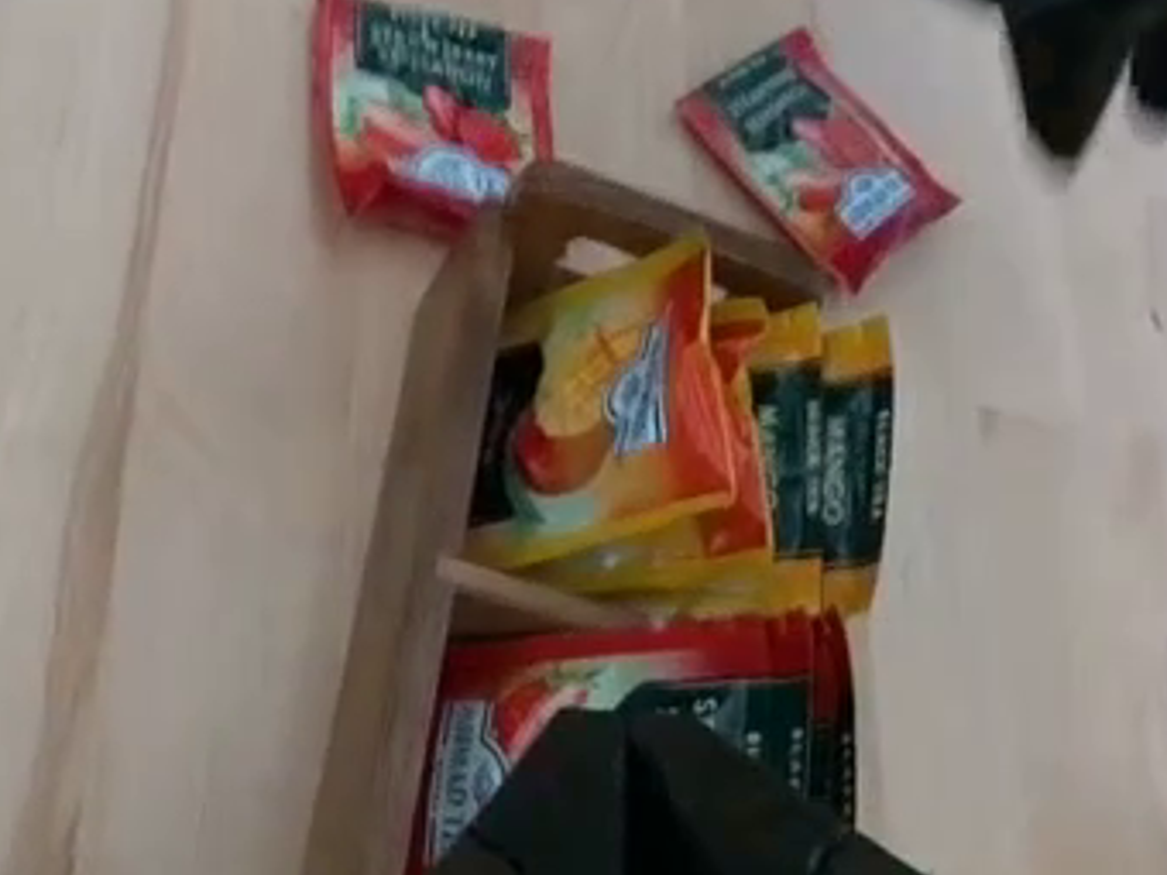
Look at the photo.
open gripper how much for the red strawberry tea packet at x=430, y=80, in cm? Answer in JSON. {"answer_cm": 6.3}
